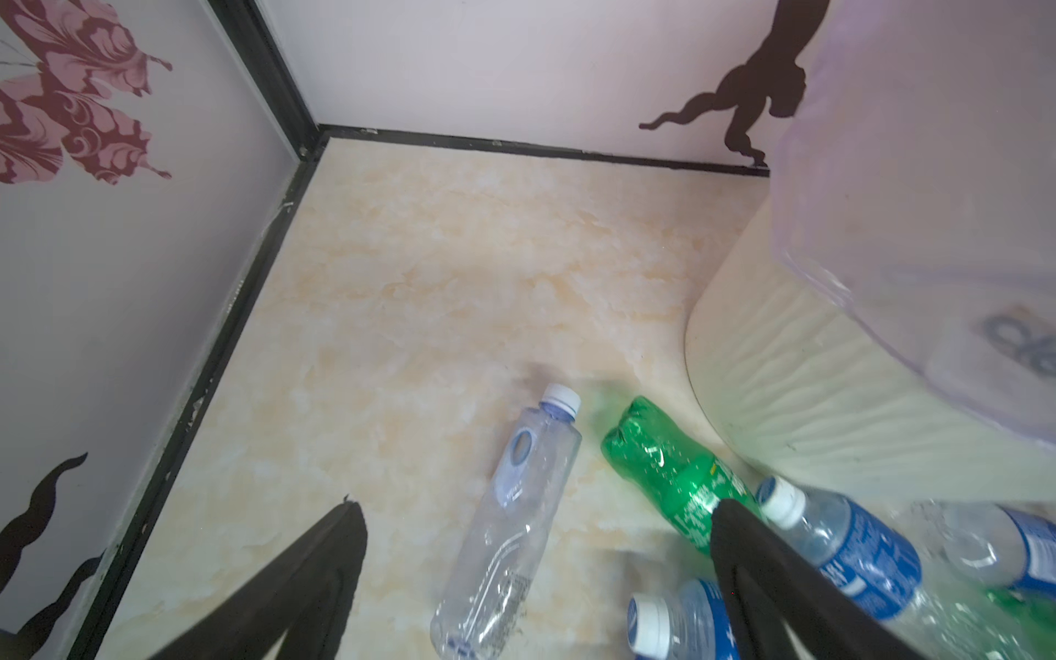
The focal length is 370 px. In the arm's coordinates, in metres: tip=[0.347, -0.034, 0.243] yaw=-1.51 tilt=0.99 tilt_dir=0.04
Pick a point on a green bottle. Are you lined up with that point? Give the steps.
Green bottle: pixel (680, 475)
Spot straight below the gripper: (523, 538)
Gap right in the picture ≈ 0.113 m
Gap up in the picture ≈ 0.036 m
Picture right, in the arm's axes = (cos(yaw), sin(yaw)) = (cos(-1.51), sin(-1.51)) = (0.061, -0.998)
Picture up, in the arm's axes = (-sin(yaw), cos(yaw)) = (0.998, 0.061)
Move = gap right × picture right + gap up × picture up = 0.113 × (0.061, -0.998) + 0.036 × (0.998, 0.061) = (0.043, -0.111) m
New position = tip + move = (0.347, -0.034) + (0.043, -0.111) = (0.390, -0.145) m
Distance to move = √(0.043² + (-0.111)²) = 0.119 m
Lined up (within 0.02 m)? 0.119 ≥ 0.02, so no
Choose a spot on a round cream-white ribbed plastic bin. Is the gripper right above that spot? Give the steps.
Round cream-white ribbed plastic bin: pixel (819, 408)
Spot straight below the gripper: (523, 538)
Gap right in the picture ≈ 0.178 m
Gap up in the picture ≈ 0.061 m
Picture right, in the arm's axes = (cos(yaw), sin(yaw)) = (cos(-1.51), sin(-1.51)) = (0.061, -0.998)
Picture up, in the arm's axes = (-sin(yaw), cos(yaw)) = (0.998, 0.061)
Move = gap right × picture right + gap up × picture up = 0.178 × (0.061, -0.998) + 0.061 × (0.998, 0.061) = (0.072, -0.174) m
New position = tip + move = (0.347, -0.034) + (0.072, -0.174) = (0.419, -0.208) m
Distance to move = √(0.072² + (-0.174)²) = 0.188 m
Lined up (within 0.02 m)? 0.188 ≥ 0.02, so no
